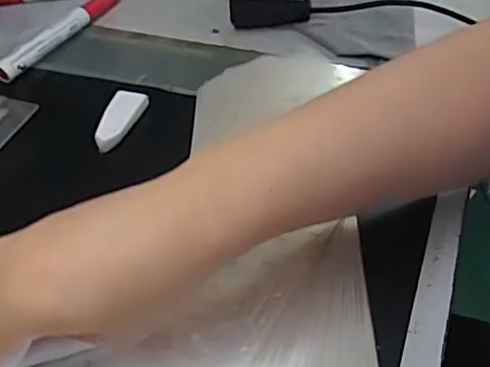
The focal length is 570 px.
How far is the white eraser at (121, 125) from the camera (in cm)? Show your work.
Edge pixels: (141, 93), (98, 151)
True span ≈ 5.4 cm
Span in the image = sqrt((141 - 98)^2 + (151 - 93)^2) = 72 px
Distance from the camera = focal length * true span / span in the image = 570 * 5.4 / 72 = 42.8 cm
